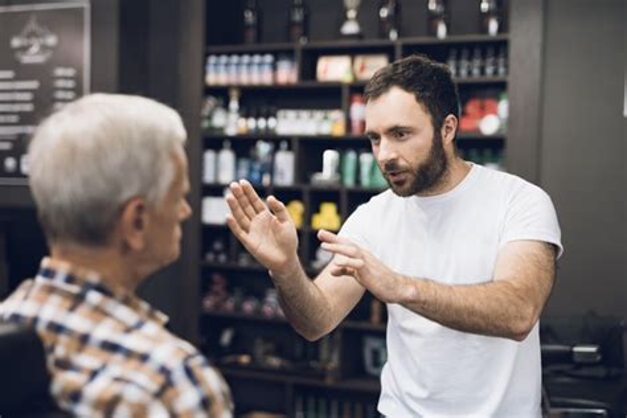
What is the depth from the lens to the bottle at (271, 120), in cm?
510.9
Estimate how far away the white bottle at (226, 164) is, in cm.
519.5
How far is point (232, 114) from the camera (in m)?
5.223
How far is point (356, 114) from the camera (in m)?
4.863
